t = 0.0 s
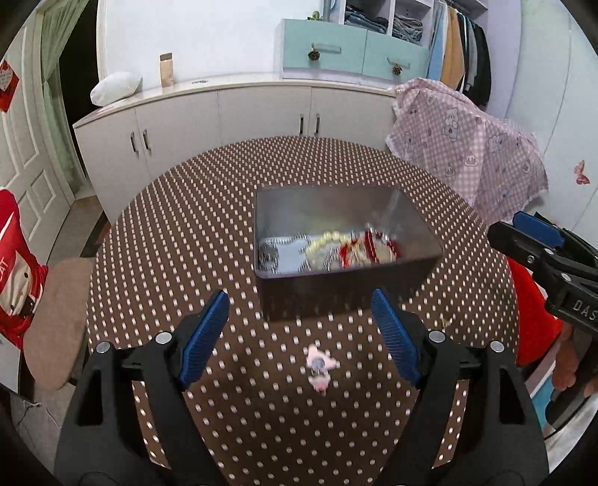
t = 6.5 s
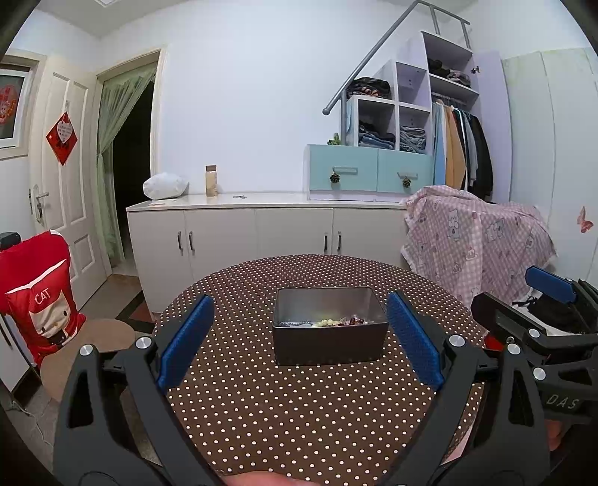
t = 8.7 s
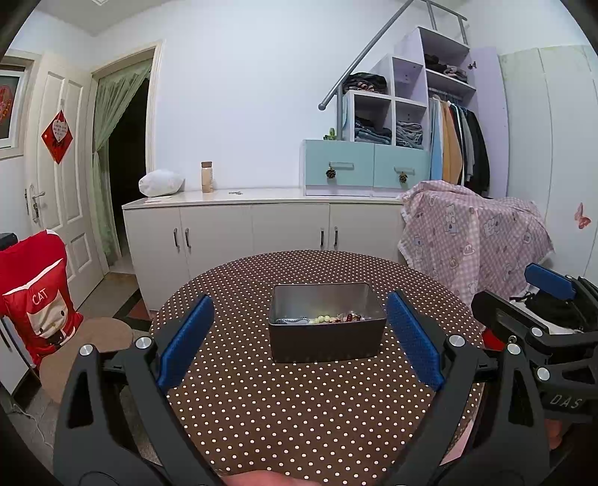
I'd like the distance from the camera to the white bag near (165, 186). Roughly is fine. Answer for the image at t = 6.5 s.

1257 millimeters.

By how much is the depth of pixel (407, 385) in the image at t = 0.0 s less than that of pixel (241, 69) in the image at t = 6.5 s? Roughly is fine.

1125 millimeters.

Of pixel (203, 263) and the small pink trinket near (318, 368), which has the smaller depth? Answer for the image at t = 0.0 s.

The small pink trinket near (318, 368).

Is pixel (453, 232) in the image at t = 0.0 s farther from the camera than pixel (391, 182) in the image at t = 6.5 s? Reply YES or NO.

NO.

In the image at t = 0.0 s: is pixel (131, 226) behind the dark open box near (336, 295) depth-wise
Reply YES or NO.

YES.

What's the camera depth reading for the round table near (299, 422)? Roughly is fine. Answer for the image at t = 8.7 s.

175 millimeters.

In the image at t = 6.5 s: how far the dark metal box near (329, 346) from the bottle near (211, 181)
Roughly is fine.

1327 millimeters.

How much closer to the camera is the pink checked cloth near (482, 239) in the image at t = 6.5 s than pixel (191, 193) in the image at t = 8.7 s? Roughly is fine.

624 millimeters.

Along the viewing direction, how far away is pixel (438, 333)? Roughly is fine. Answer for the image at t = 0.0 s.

72 millimeters.

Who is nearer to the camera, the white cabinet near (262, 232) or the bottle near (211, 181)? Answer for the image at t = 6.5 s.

The white cabinet.

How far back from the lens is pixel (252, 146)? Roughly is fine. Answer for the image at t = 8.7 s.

1407 millimeters.

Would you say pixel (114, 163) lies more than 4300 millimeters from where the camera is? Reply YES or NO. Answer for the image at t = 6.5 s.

NO.

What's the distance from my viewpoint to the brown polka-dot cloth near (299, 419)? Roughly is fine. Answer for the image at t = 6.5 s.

181 millimeters.

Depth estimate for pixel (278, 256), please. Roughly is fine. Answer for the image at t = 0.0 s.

225 millimeters.

